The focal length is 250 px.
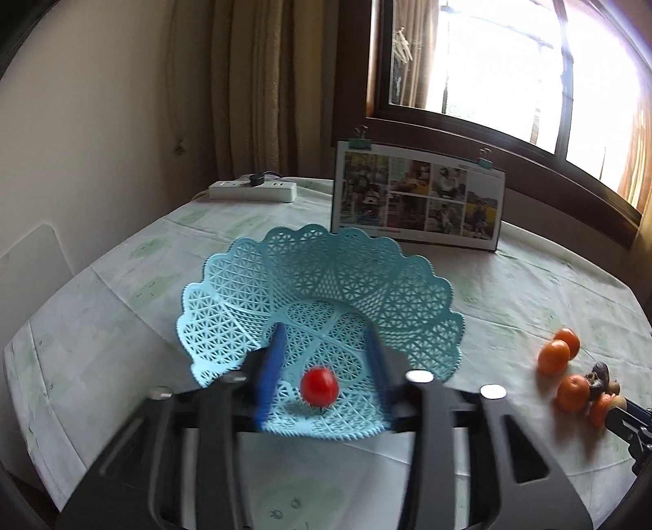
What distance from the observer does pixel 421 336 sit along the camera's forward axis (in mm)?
189

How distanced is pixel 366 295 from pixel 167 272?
0.247 meters

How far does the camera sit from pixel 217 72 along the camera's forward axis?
0.569m

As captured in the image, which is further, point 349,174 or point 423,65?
point 423,65

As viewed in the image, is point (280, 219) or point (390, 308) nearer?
point (390, 308)

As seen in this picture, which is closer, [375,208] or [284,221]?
[375,208]

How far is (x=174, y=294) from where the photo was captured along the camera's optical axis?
0.807 ft

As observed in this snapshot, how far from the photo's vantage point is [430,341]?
6.87 inches

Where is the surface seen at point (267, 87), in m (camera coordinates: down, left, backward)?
(-0.517, 0.162, -0.570)

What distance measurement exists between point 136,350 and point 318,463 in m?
0.188

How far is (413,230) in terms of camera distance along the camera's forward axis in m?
0.363

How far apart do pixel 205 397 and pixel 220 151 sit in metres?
0.854

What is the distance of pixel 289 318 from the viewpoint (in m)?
0.229

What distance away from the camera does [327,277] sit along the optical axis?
0.267 meters

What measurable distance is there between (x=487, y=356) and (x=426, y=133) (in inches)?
27.01

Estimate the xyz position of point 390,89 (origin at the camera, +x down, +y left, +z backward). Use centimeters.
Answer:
(-63.4, -23.8, -70.3)

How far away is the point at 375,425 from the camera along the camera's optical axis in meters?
0.107

